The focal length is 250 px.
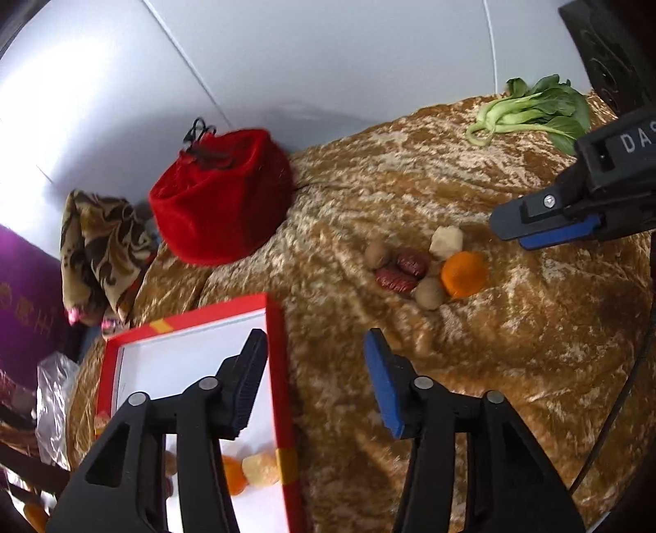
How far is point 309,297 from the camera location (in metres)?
0.201

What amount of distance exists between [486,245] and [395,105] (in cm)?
22.8

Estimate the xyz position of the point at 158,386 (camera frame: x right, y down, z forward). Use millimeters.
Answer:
(-164, 122, 206)

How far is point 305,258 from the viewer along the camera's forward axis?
218 mm

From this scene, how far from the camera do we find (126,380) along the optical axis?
224 millimetres

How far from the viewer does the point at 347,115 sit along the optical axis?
28.8cm

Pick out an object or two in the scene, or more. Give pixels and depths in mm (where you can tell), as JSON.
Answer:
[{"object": "patterned cloth", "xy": [98, 254], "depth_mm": 249}, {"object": "red velvet pouch", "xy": [221, 197], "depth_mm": 209}, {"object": "pale chunk", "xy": [260, 470], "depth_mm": 123}, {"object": "plastic bag", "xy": [53, 394]}]

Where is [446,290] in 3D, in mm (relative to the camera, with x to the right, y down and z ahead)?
(92, 15, 161)

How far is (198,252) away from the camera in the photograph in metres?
0.237

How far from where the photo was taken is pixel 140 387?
8.36 inches

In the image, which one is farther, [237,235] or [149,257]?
[149,257]

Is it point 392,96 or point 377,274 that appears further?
point 392,96

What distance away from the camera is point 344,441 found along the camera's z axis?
134mm

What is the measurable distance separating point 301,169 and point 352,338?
0.211m

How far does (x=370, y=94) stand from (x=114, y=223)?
1.330ft

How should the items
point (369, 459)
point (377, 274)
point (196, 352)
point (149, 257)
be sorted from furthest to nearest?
point (149, 257), point (196, 352), point (377, 274), point (369, 459)

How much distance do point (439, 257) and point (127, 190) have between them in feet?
1.538

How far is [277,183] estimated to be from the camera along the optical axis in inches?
9.39
